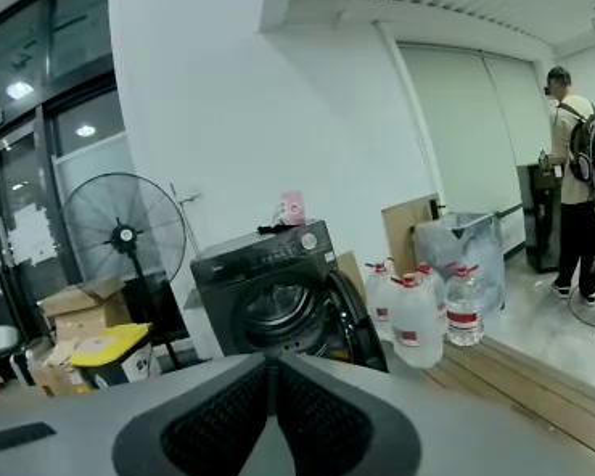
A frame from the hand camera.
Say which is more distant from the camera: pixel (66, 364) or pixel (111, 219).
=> pixel (111, 219)
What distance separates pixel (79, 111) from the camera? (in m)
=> 1.59
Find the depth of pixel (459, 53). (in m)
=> 2.31
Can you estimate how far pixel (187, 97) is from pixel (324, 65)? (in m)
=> 1.13
